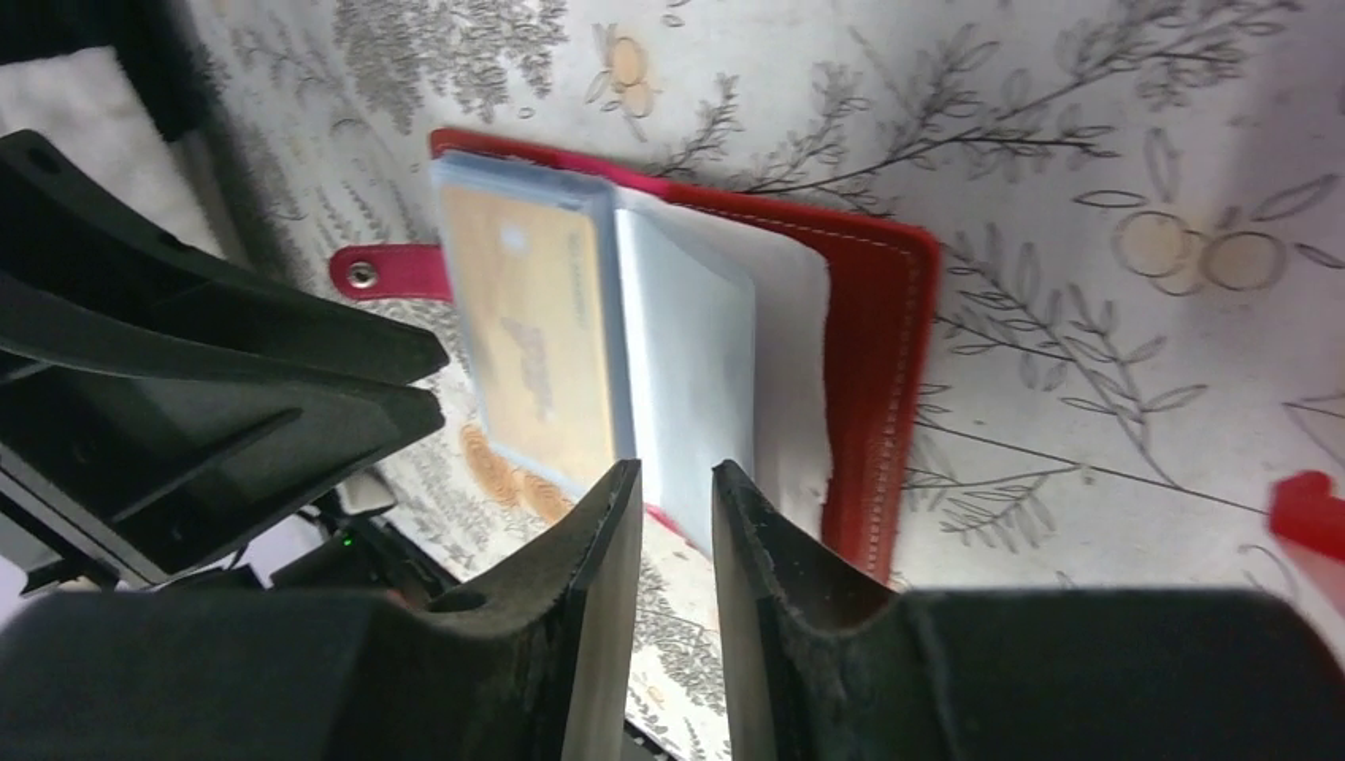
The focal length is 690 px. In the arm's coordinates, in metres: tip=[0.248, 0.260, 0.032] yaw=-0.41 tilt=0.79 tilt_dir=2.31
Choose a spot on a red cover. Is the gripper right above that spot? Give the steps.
Red cover: pixel (881, 252)
Going straight down, the gripper lands at: (725, 438)
Offset right in the image ≈ 0.026 m
Offset up in the image ≈ 0.050 m
Image right, in the arm's axes = (cos(yaw), sin(yaw)) = (cos(-0.41), sin(-0.41)) = (0.917, -0.399)
Image up, in the arm's axes = (-sin(yaw), cos(yaw)) = (0.399, 0.917)
Move = offset right × image right + offset up × image up = 0.026 × (0.917, -0.399) + 0.050 × (0.399, 0.917) = (0.044, 0.035) m
New position = tip + move = (0.248, 0.260) + (0.044, 0.035) = (0.292, 0.295) m
Distance to move = √(0.044² + 0.035²) = 0.056 m
Lined up (within 0.02 m)? 0.056 ≥ 0.02, so no
